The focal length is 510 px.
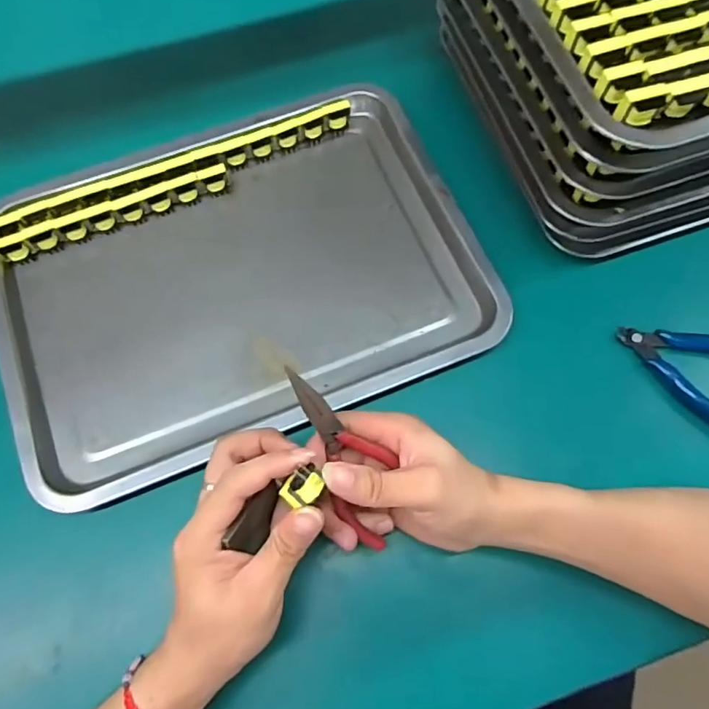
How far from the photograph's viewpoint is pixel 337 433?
301mm

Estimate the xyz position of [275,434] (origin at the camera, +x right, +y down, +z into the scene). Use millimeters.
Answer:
(-49, 50, 315)

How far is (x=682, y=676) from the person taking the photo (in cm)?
52.0

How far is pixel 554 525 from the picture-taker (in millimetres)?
308

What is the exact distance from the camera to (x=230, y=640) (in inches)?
10.36

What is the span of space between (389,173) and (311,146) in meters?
0.079

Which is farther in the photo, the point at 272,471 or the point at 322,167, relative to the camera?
the point at 322,167

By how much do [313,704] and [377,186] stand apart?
15.80 inches

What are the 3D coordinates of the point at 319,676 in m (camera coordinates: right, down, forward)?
(-0.023, 0.208, 0.321)

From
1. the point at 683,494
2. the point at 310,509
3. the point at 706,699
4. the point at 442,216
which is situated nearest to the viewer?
the point at 310,509

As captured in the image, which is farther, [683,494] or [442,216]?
[442,216]

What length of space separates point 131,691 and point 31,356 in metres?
0.258

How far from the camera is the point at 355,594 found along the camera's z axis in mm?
341

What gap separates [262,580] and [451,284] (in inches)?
10.59

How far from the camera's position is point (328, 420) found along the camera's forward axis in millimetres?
299

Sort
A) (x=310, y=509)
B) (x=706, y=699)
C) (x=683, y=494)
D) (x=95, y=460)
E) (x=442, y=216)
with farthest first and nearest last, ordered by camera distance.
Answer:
(x=706, y=699) > (x=442, y=216) > (x=95, y=460) > (x=683, y=494) > (x=310, y=509)

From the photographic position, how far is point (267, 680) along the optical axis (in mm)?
315

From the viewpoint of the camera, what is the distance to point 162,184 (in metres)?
0.437

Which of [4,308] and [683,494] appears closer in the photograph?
[683,494]

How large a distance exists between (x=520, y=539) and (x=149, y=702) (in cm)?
22.9

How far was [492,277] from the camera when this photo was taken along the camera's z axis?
41.0cm

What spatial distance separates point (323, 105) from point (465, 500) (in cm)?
36.6

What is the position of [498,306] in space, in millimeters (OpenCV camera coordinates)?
(112, -37, 402)
